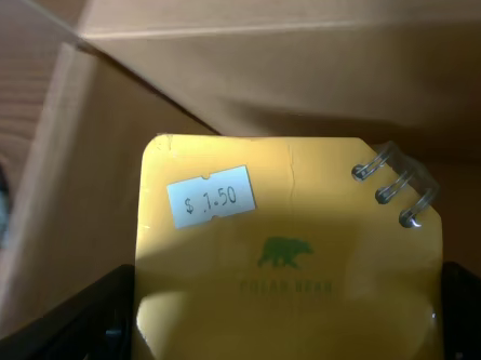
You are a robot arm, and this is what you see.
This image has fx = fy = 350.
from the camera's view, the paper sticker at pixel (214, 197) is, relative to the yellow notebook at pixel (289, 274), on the left.
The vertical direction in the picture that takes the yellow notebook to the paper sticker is up.
